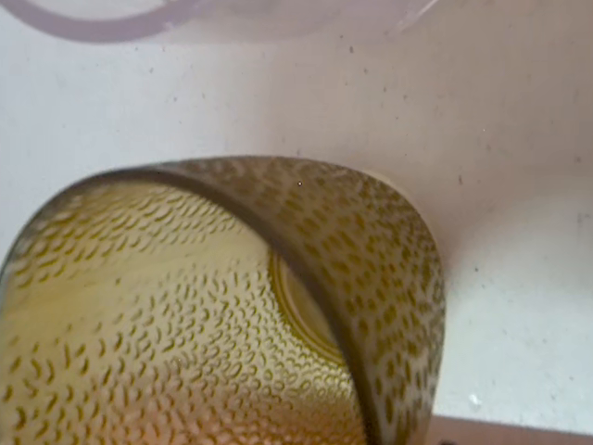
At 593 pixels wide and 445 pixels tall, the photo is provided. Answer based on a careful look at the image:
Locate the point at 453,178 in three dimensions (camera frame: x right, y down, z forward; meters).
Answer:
(0.040, -0.011, 0.154)

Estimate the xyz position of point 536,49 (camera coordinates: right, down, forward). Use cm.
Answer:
(5.7, -3.8, 13.9)

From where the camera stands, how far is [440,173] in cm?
15.6

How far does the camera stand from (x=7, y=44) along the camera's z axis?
23.2 centimetres

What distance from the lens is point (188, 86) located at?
19.2cm

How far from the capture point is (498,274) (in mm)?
152

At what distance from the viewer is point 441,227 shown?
15.8cm

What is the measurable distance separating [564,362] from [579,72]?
2.50 inches

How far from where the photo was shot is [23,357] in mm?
121

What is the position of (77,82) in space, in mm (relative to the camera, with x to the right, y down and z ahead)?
(-74, -46, 215)

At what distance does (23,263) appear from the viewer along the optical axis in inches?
4.51

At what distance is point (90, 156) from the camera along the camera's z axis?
217 mm

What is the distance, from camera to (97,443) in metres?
0.126
